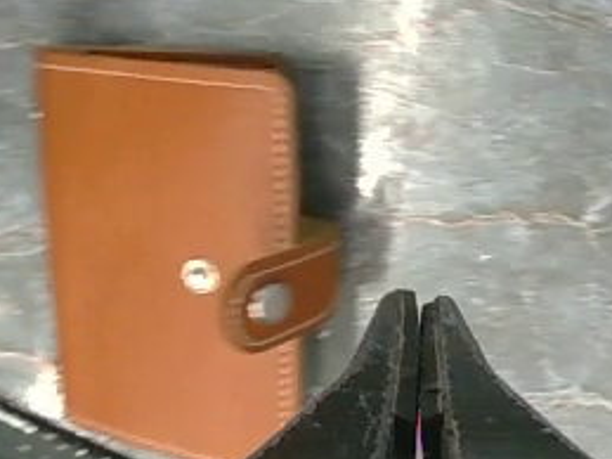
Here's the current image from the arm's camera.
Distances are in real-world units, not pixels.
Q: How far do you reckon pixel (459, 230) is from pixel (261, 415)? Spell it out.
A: three inches
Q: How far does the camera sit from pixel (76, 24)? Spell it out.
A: ten inches
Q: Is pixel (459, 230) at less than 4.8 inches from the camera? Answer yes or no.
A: no
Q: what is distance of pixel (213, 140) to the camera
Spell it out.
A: nine inches
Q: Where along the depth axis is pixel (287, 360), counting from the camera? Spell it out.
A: nine inches
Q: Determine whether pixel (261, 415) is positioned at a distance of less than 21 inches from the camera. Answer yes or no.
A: yes
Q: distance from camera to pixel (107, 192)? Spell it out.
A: ten inches
